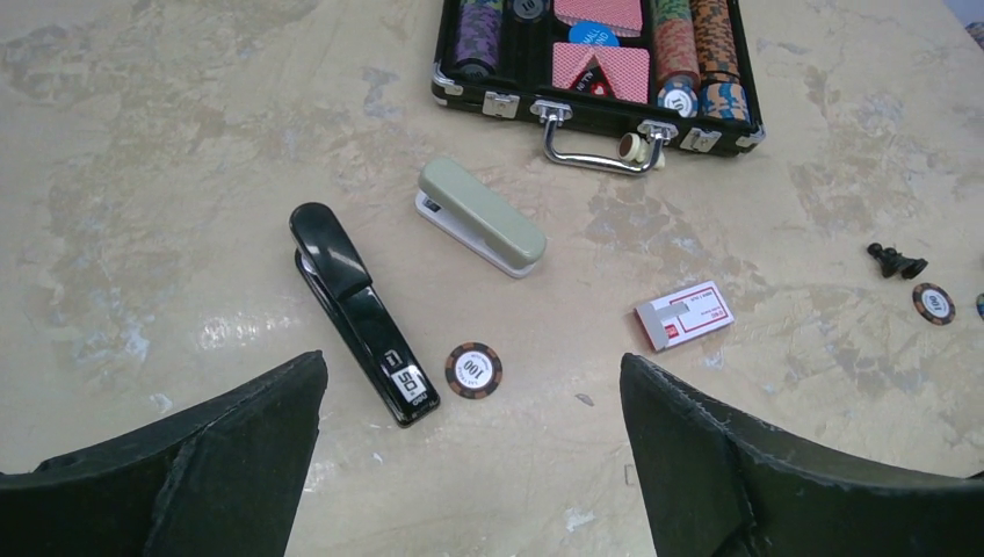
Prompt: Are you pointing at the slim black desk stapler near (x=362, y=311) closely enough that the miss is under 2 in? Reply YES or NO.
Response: NO

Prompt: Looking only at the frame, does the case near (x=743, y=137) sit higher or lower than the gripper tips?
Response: higher

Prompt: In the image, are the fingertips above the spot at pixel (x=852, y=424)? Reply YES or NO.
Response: YES

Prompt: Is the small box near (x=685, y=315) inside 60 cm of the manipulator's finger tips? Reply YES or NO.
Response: YES

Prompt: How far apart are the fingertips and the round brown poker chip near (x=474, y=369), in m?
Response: about 0.204 m

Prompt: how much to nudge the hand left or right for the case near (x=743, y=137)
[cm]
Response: right by 22.4 cm

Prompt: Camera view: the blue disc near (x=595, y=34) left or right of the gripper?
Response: right

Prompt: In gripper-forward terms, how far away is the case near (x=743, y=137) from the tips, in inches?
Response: about 12.0 in

